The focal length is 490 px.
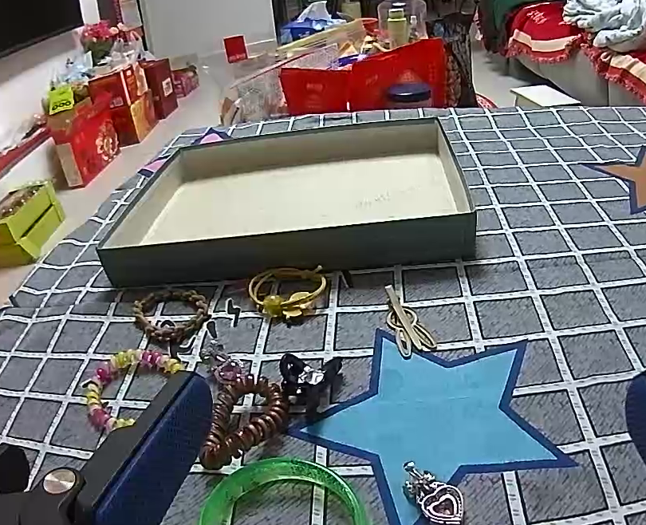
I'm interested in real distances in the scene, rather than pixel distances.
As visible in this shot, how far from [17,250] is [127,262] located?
163.9cm

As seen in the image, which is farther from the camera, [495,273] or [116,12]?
[116,12]

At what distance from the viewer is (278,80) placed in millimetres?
985

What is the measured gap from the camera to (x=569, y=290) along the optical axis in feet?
0.948

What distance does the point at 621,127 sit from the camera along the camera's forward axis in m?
0.499

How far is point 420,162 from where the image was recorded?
47.8cm

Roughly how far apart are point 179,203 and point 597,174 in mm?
419

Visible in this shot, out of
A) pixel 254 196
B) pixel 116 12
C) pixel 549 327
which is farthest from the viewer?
pixel 116 12

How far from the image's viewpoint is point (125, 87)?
247.5 cm

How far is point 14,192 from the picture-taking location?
1.809 meters

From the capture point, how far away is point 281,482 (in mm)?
218

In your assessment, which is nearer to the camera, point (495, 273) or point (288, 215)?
point (495, 273)

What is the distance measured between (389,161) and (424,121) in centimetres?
5.8

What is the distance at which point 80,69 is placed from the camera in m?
2.563

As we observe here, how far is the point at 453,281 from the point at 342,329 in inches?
3.22

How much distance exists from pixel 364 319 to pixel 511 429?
0.119 metres

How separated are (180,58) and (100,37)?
1.894 metres

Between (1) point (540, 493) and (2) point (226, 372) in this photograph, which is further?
(2) point (226, 372)

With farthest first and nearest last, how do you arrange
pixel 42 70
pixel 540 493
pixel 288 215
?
1. pixel 42 70
2. pixel 288 215
3. pixel 540 493

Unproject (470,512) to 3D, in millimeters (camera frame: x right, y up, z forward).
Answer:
(59, -110, 187)

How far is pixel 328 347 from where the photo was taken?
0.948 ft

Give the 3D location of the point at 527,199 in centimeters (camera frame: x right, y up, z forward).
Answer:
(17.5, 5.4, 39.4)

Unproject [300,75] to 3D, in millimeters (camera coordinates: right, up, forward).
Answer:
(-55, 369, 931)
